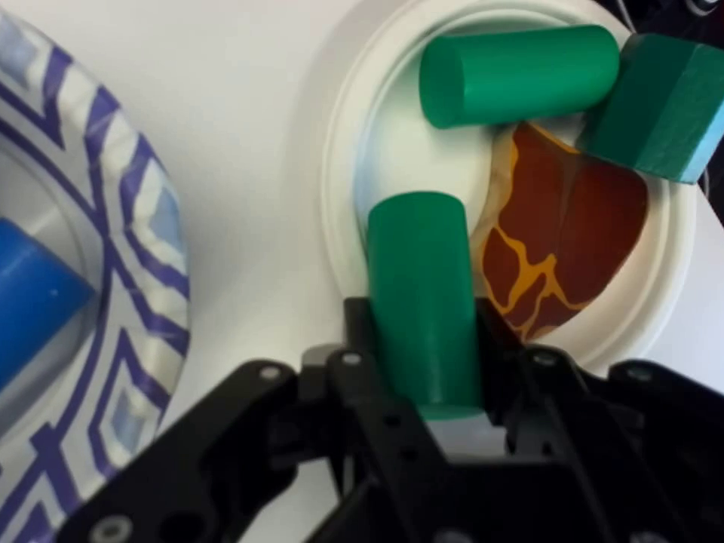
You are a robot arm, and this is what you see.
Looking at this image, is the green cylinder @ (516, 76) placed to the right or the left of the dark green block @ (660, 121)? left
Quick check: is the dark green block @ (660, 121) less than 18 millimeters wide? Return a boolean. false
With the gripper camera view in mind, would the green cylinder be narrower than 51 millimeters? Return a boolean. true
